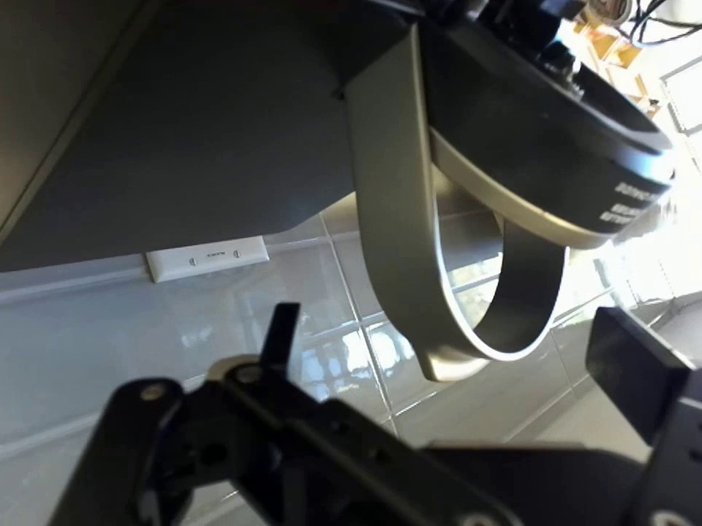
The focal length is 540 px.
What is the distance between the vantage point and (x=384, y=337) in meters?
0.623

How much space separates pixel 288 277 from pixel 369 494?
0.475 meters

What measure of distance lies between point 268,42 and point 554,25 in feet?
0.385

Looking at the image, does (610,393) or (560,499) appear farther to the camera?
(610,393)

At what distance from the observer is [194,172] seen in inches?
8.86

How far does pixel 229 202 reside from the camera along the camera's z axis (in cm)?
28.5

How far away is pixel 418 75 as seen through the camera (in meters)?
0.173

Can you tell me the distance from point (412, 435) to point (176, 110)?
51.9 centimetres

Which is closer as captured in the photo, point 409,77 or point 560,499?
point 560,499

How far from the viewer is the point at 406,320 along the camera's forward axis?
0.201 meters

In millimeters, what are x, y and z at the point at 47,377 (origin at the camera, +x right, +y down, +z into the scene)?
(-214, 81, 374)

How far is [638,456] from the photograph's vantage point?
0.614 m

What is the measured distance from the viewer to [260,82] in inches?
6.64

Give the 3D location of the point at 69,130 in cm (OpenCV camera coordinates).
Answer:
(-8.5, -4.0, 16.2)

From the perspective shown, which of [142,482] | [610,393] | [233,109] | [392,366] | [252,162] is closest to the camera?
[142,482]

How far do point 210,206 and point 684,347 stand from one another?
949 millimetres

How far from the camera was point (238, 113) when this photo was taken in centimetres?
18.5

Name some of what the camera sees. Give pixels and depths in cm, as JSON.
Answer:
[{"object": "white wall plate", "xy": [208, 259], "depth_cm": 47.6}, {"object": "dark casing", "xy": [185, 146], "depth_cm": 19.8}]
